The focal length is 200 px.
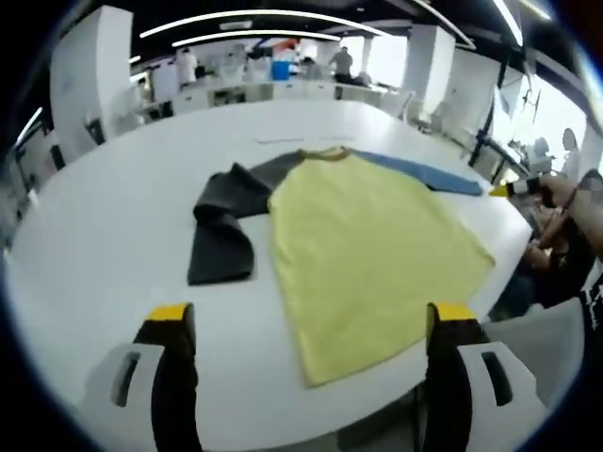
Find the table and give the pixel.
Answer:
(94, 254)

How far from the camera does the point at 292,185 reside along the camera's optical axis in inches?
13.55

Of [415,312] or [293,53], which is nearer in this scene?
[415,312]

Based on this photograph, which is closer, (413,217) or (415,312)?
(415,312)

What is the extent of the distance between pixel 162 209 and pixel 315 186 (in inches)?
11.03

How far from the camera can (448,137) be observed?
11.503ft

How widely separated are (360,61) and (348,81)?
3342 mm

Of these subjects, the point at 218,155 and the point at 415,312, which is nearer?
the point at 415,312

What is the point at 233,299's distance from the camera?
0.195 meters

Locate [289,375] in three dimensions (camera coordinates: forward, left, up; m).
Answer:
(0.144, 0.018, -0.142)

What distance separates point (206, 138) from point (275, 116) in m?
0.292

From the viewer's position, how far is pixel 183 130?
583 mm

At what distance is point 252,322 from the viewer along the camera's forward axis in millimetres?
180

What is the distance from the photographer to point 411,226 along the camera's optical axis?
297mm

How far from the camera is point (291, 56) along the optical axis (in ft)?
14.652

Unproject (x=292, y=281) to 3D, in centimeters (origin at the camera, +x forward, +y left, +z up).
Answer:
(21.9, 1.9, -6.8)

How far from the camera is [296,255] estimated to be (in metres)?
0.244

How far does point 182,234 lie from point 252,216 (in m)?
0.113
